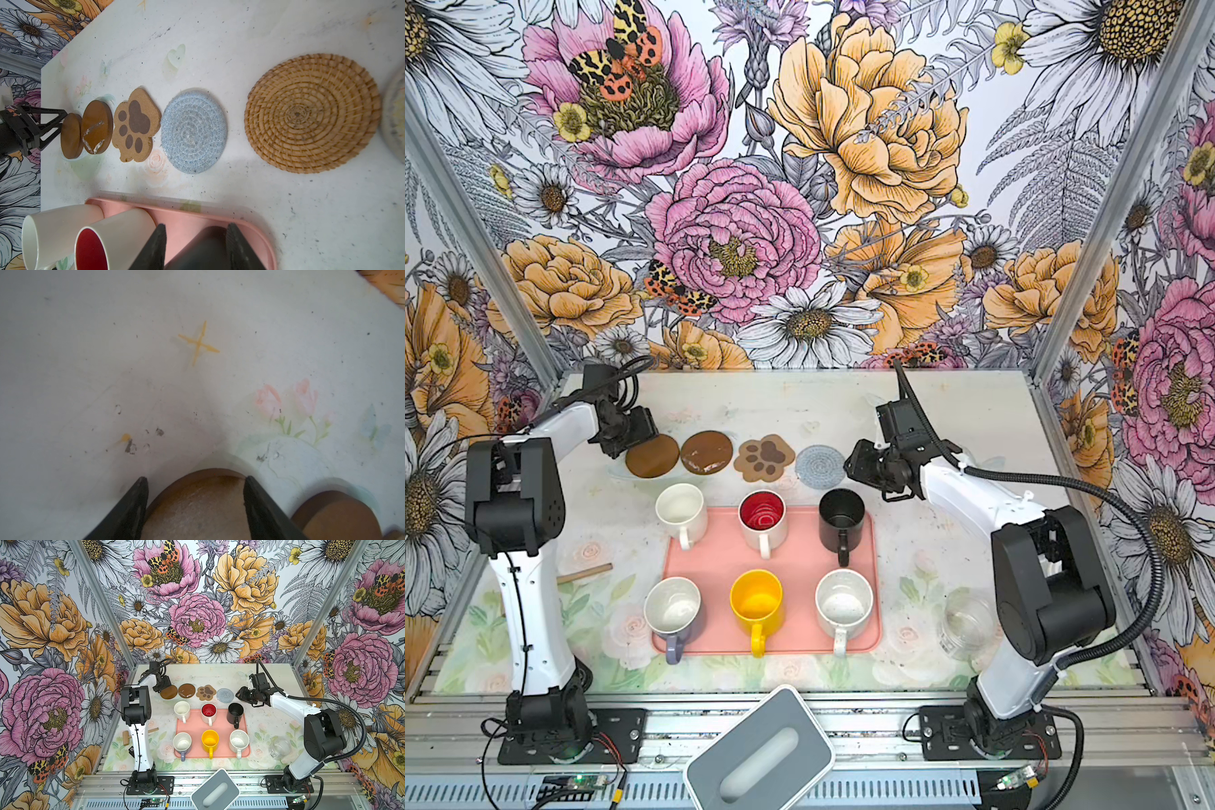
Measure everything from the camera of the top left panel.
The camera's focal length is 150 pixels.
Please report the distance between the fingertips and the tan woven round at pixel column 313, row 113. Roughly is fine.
15 centimetres.

